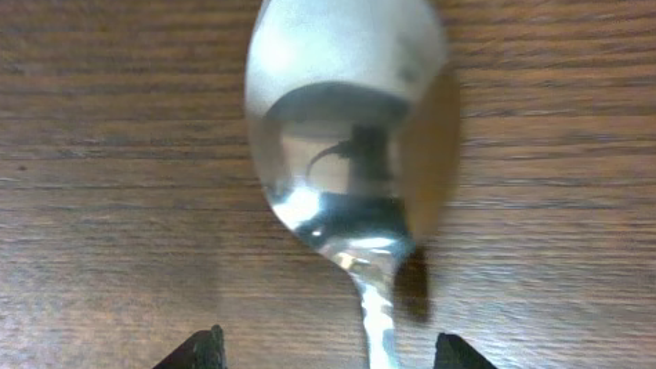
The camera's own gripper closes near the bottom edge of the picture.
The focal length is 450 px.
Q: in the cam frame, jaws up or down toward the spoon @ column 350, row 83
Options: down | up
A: up
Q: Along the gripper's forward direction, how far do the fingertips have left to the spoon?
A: 1.4 cm
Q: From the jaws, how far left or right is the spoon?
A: right: 0.5 cm
